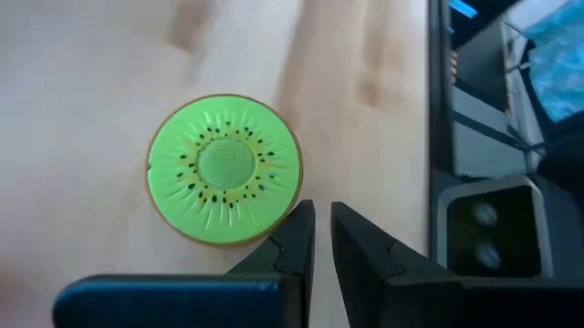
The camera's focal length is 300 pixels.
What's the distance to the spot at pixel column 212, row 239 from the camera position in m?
0.104 m
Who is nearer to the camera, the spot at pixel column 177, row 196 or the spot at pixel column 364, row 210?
The spot at pixel column 177, row 196
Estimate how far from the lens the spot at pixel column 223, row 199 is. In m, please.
0.108 m
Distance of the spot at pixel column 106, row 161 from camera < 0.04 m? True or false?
False
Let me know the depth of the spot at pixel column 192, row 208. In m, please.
0.105 m
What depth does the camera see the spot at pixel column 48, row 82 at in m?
0.109 m
